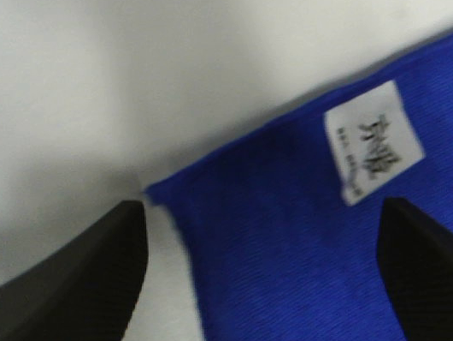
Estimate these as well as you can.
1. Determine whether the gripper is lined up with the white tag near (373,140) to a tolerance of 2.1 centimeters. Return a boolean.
False
